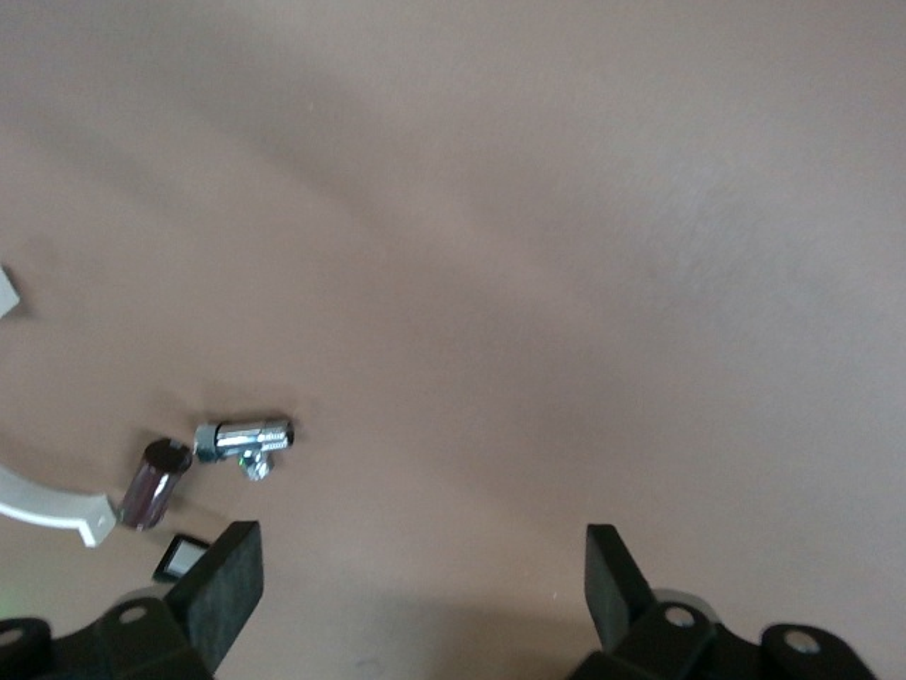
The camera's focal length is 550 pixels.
[request] Quick one: lateral offset from the jaws to the white curved clamp at (26, 502) (metres)?
[reply] 0.283 metres left.
[request] Would the gripper still be short of the white curved clamp at (26, 502) after advancing 0.5 metres in the direction it points? Return a boolean.
[reply] False
